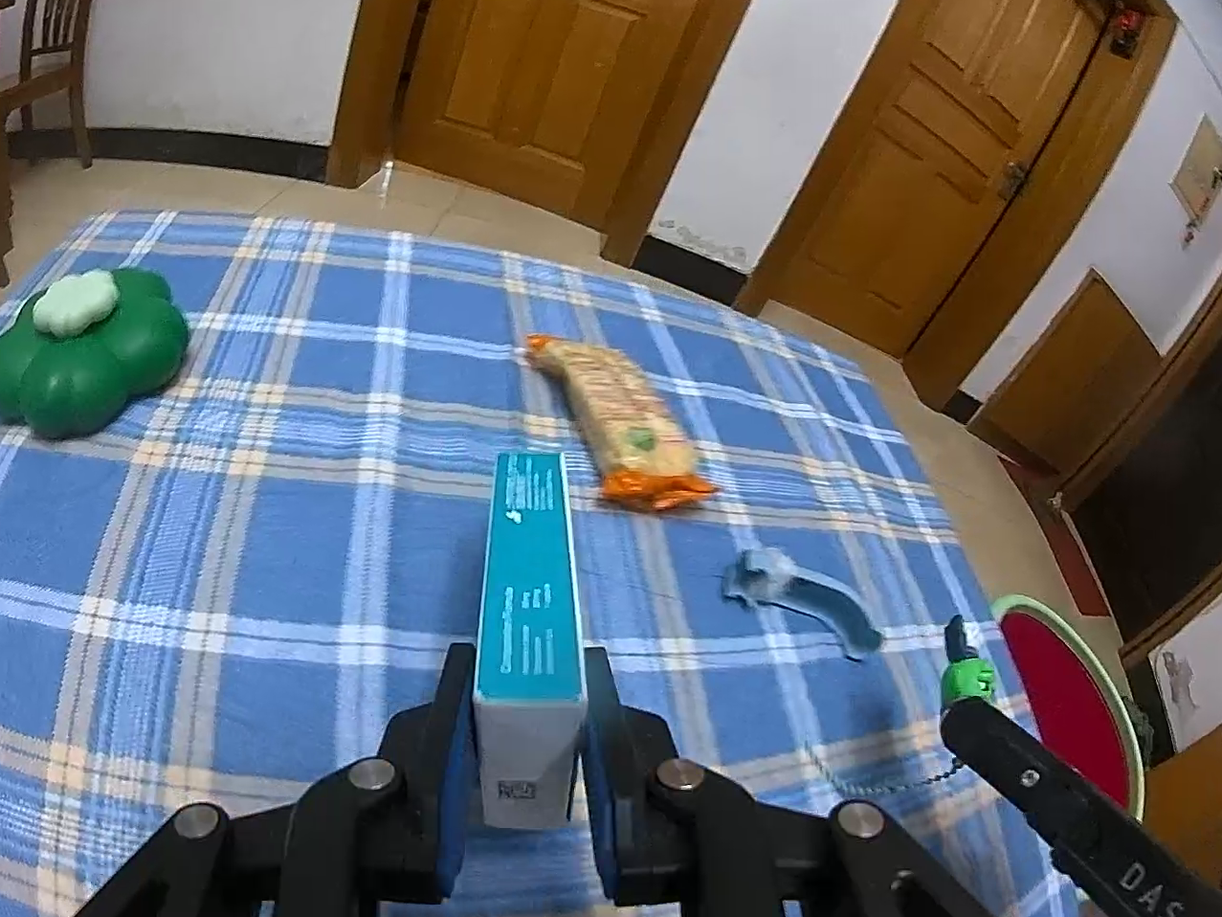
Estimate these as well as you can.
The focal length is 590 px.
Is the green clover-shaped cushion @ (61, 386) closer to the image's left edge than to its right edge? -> Yes
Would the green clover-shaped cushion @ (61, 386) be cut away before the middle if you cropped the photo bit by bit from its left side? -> Yes
